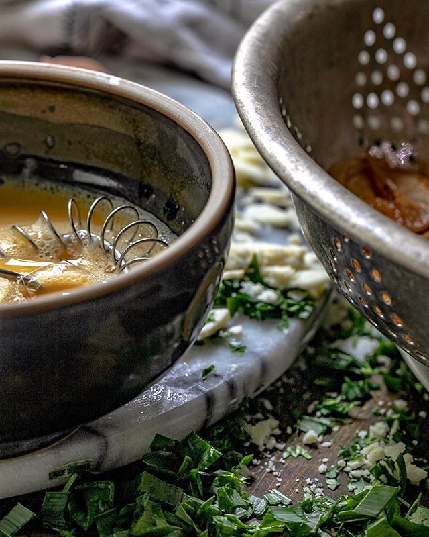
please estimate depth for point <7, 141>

~56.7 cm.

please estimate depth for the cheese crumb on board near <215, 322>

~57.6 cm.

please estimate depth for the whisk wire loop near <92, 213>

~56.1 cm.

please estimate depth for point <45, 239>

~55.2 cm.

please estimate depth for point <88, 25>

~82.1 cm.

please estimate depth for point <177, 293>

~46.9 cm.

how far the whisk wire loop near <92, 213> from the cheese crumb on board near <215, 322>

~7.5 cm.

